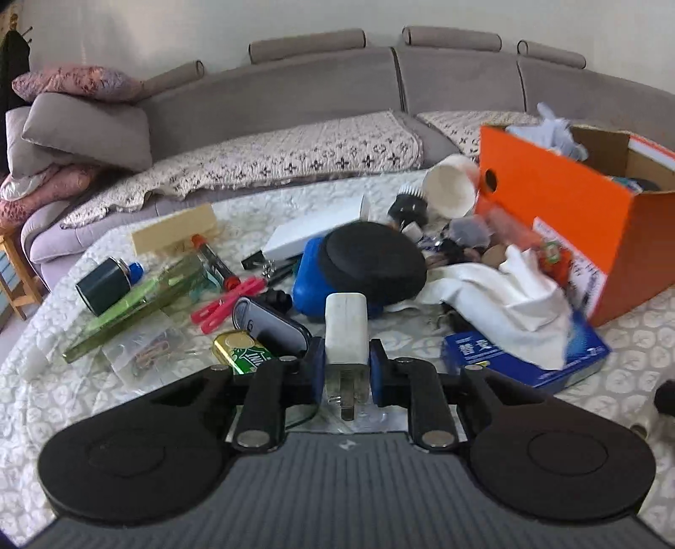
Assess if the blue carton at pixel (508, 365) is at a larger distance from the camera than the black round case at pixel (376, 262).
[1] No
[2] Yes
[1] No
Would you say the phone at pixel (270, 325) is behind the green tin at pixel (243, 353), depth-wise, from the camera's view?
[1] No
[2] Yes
[2] Yes
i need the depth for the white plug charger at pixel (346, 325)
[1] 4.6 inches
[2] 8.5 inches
[1] 4.6 inches
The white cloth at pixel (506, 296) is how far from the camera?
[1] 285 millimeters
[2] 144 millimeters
[2] 144 millimeters
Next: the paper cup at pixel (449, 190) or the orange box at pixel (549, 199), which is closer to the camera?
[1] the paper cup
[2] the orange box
[2] the orange box
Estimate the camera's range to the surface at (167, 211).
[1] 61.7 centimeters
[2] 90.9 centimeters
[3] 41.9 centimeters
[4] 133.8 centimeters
[1] 61.7 centimeters
